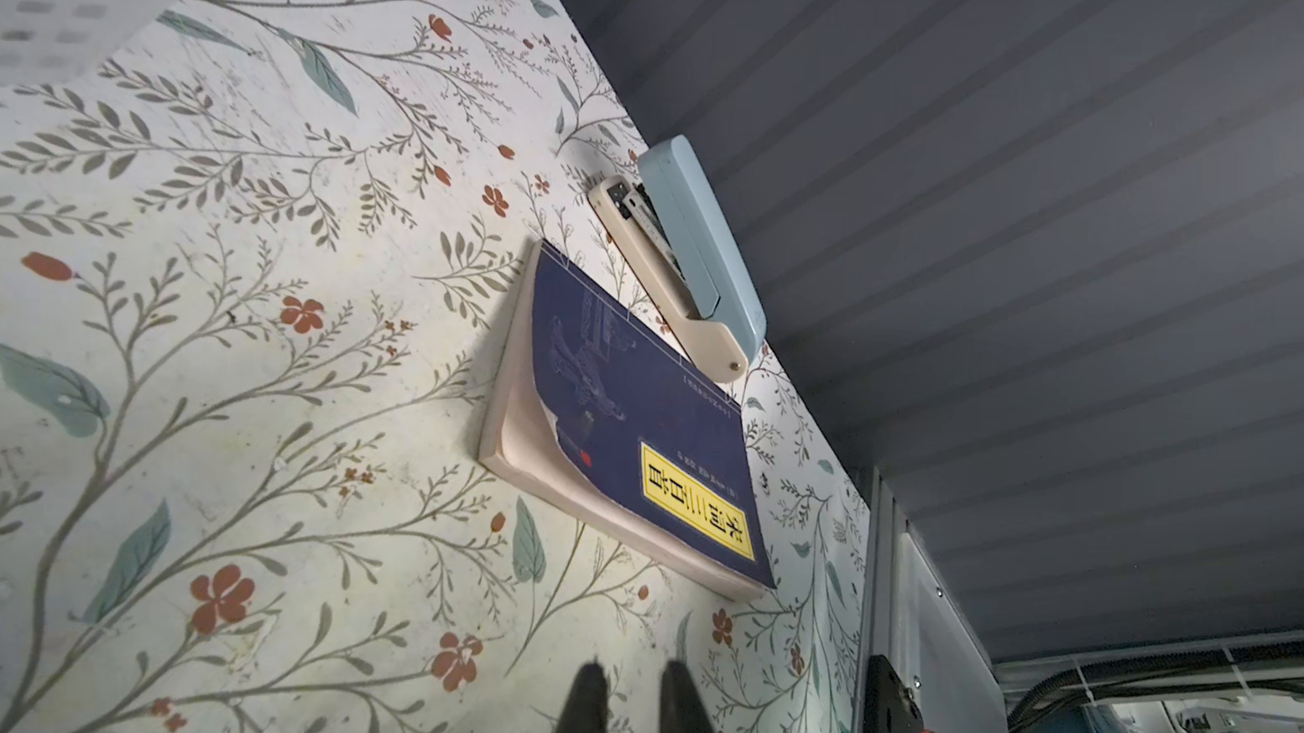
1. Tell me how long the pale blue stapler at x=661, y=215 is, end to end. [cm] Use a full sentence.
At full length, the pale blue stapler at x=661, y=215 measures close to 13.5 cm.
